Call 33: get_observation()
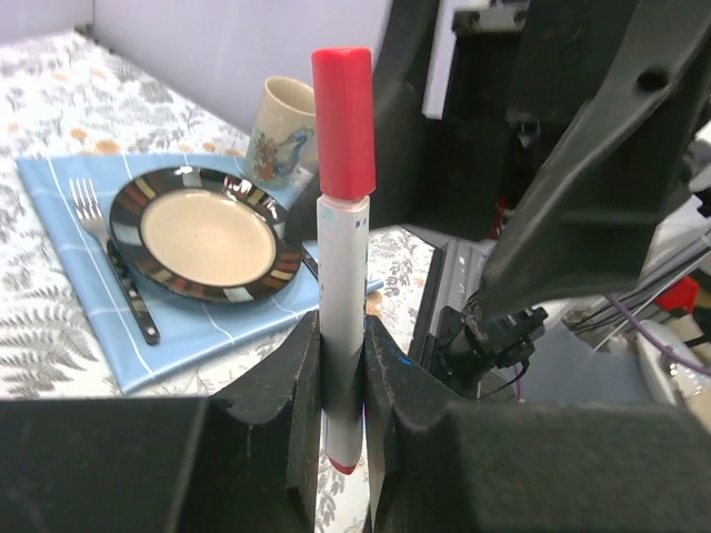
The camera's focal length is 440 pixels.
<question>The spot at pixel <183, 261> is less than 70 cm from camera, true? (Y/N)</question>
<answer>Y</answer>
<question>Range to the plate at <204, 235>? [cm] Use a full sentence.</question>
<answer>From where the picture was taken, the plate at <204, 235> is about 52.6 cm away.</answer>
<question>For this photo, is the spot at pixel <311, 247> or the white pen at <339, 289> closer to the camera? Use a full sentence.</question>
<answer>In this photo, of the spot at pixel <311, 247> and the white pen at <339, 289>, the one closer to the camera is the white pen at <339, 289>.</answer>
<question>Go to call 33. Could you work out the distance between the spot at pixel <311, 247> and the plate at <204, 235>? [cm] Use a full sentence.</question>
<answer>The vector from the spot at pixel <311, 247> to the plate at <204, 235> has a length of 14.7 cm.</answer>
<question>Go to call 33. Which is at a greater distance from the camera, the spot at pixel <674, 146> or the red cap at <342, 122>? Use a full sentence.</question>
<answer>Between the spot at pixel <674, 146> and the red cap at <342, 122>, the more distant from the lens is the spot at pixel <674, 146>.</answer>
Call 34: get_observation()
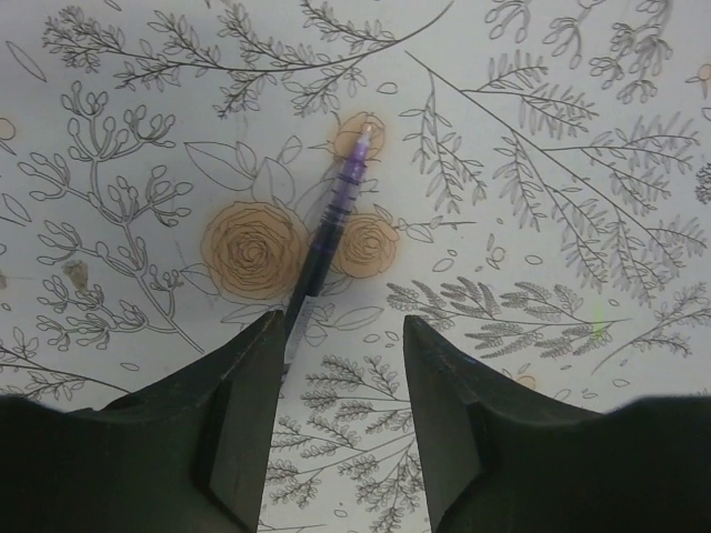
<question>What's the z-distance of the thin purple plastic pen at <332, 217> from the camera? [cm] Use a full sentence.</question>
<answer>Looking through the camera, the thin purple plastic pen at <332, 217> is about 16.0 cm away.</answer>
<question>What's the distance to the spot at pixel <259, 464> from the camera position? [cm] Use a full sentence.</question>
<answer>Measured from the camera, the spot at pixel <259, 464> is 10.8 cm away.</answer>
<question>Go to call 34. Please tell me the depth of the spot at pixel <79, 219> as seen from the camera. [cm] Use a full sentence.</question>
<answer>From where the picture was taken, the spot at pixel <79, 219> is about 15.2 cm away.</answer>
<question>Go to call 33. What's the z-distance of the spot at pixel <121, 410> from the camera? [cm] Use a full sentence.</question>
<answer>The depth of the spot at pixel <121, 410> is 3.4 cm.</answer>
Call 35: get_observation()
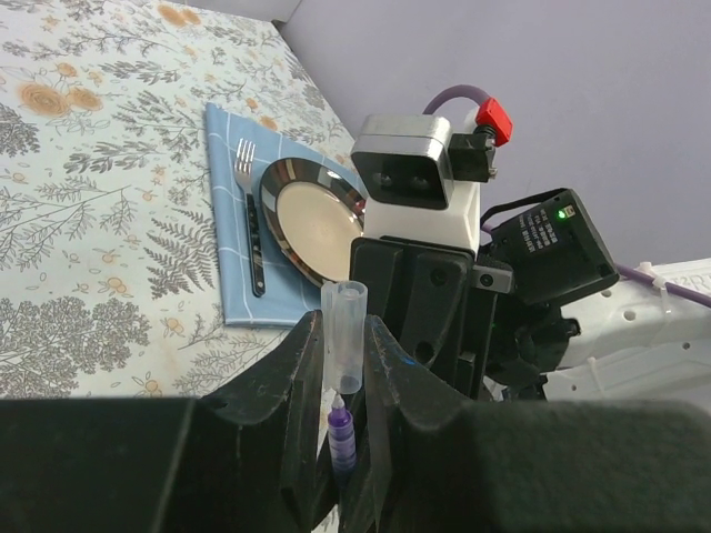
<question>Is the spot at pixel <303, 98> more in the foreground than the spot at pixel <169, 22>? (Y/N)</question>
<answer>N</answer>
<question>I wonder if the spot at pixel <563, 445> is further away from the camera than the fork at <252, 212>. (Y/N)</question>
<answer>N</answer>
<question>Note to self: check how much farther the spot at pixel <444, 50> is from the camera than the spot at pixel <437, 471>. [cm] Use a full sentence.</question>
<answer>Relative to the spot at pixel <437, 471>, the spot at pixel <444, 50> is further back by 69.5 cm.</answer>
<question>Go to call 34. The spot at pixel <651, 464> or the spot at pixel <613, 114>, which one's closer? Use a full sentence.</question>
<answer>Out of the spot at pixel <613, 114> and the spot at pixel <651, 464>, closest to the camera is the spot at pixel <651, 464>.</answer>
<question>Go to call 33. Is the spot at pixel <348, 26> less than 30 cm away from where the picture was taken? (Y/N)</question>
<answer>N</answer>
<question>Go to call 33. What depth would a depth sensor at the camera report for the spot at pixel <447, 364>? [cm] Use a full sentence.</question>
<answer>The camera sees the spot at pixel <447, 364> at a depth of 55.8 cm.</answer>
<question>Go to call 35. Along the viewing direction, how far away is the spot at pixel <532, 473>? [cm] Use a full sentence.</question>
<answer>Looking through the camera, the spot at pixel <532, 473> is about 3.1 cm away.</answer>
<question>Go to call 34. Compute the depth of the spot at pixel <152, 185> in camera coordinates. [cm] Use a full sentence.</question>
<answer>The spot at pixel <152, 185> is at a depth of 15.2 cm.</answer>
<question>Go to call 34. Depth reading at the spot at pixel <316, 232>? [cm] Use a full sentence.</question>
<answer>The camera depth at the spot at pixel <316, 232> is 16.3 cm.</answer>
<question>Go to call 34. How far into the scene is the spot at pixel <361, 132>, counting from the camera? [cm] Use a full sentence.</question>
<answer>The range from the camera to the spot at pixel <361, 132> is 15.6 cm.</answer>
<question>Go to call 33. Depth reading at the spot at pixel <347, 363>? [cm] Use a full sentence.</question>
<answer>The depth of the spot at pixel <347, 363> is 12.0 cm.</answer>
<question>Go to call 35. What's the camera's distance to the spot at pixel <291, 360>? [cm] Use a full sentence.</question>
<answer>Relative to the camera, the spot at pixel <291, 360> sits at a depth of 9.8 cm.</answer>
